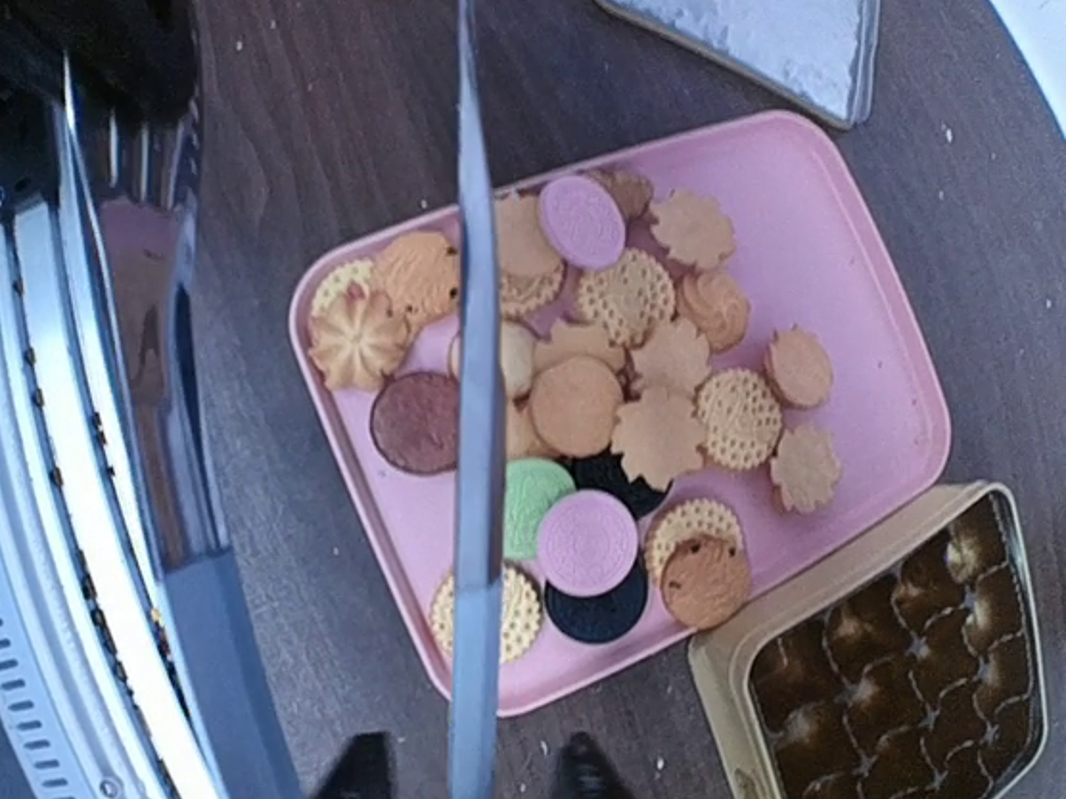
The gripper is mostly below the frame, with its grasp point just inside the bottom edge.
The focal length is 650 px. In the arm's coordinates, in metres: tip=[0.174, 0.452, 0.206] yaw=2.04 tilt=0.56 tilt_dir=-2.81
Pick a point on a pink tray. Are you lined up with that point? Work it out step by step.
Pink tray: at (811, 265)
Where the gripper would land: (435, 600)
Error right in the picture ≈ 0.200 m
Error up in the picture ≈ 0.158 m
Picture right, in the arm's axes = (cos(yaw), sin(yaw)) = (cos(2.04), sin(2.04)) = (-0.452, 0.892)
Picture up, in the arm's axes = (-sin(yaw), cos(yaw)) = (-0.892, -0.452)
Move = error right * picture right + error up * picture up = 0.200 * (-0.452, 0.892) + 0.158 * (-0.892, -0.452) = (-0.231, 0.107) m
New position = tip + move = (0.174, 0.452) + (-0.231, 0.107) = (-0.057, 0.559) m
Distance to move = sqrt((-0.231)^2 + 0.107^2) = 0.255 m
Lined up (within 0.02 m)? 0.255 >= 0.02, so no
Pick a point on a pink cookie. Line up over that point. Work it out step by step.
Pink cookie: at (587, 533)
Where the gripper would land: (435, 600)
Error right in the picture ≈ 0.063 m
Error up in the picture ≈ 0.027 m
Picture right, in the arm's axes = (cos(yaw), sin(yaw)) = (cos(2.04), sin(2.04)) = (-0.452, 0.892)
Picture up, in the arm's axes = (-sin(yaw), cos(yaw)) = (-0.892, -0.452)
Move = error right * picture right + error up * picture up = 0.063 * (-0.452, 0.892) + 0.027 * (-0.892, -0.452) = (-0.053, 0.044) m
New position = tip + move = (0.174, 0.452) + (-0.053, 0.044) = (0.121, 0.496) m
Distance to move = sqrt((-0.053)^2 + 0.044^2) = 0.069 m
Lined up before the move (within 0.02 m)? 0.069 >= 0.02, so no
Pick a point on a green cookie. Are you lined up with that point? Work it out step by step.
Green cookie: at (535, 483)
Where the gripper would land: (435, 600)
Error right in the picture ≈ 0.042 m
Error up in the picture ≈ 0.049 m
Picture right, in the arm's axes = (cos(yaw), sin(yaw)) = (cos(2.04), sin(2.04)) = (-0.452, 0.892)
Picture up, in the arm's axes = (-sin(yaw), cos(yaw)) = (-0.892, -0.452)
Move = error right * picture right + error up * picture up = 0.042 * (-0.452, 0.892) + 0.049 * (-0.892, -0.452) = (-0.063, 0.015) m
New position = tip + move = (0.174, 0.452) + (-0.063, 0.015) = (0.111, 0.467) m
Distance to move = sqrt((-0.063)^2 + 0.015^2) = 0.065 m
Lined up (within 0.02 m)? 0.065 >= 0.02, so no
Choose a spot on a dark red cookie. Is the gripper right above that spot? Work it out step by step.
Dark red cookie: at (417, 407)
Where the gripper would land: (435, 600)
Error right in the picture ≈ -0.006 m
Error up in the picture ≈ 0.081 m
Picture right, in the arm's axes = (cos(yaw), sin(yaw)) = (cos(2.04), sin(2.04)) = (-0.452, 0.892)
Picture up, in the arm's axes = (-sin(yaw), cos(yaw)) = (-0.892, -0.452)
Move = error right * picture right + error up * picture up = -0.006 * (-0.452, 0.892) + 0.081 * (-0.892, -0.452) = (-0.070, -0.042) m
New position = tip + move = (0.174, 0.452) + (-0.070, -0.042) = (0.104, 0.410) m
Distance to move = sqrt((-0.070)^2 + (-0.042)^2) = 0.082 m
Lined up (within 0.02 m)? 0.082 >= 0.02, so no
